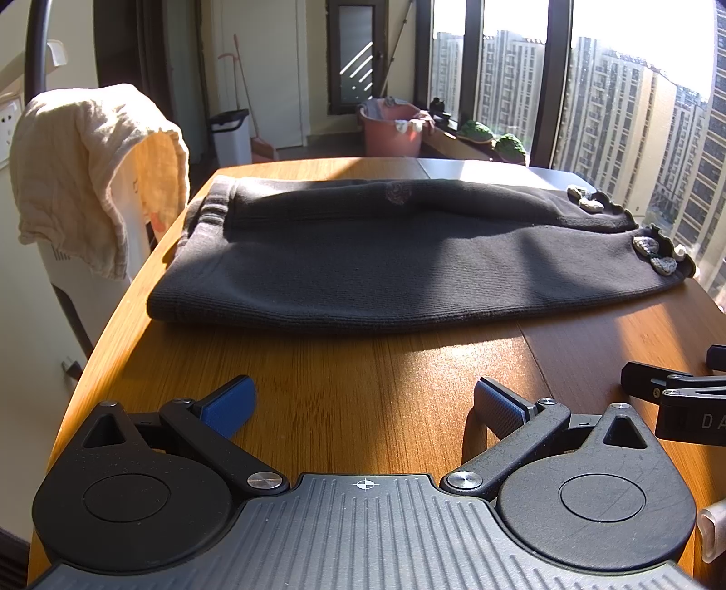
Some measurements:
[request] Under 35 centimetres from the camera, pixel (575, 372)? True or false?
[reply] True.
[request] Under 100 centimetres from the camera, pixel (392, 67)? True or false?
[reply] False.
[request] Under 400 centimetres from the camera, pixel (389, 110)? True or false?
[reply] True.
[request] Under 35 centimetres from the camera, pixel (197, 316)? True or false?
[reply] True.
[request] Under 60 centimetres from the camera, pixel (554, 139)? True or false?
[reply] False.
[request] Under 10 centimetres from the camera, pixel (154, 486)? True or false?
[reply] True.
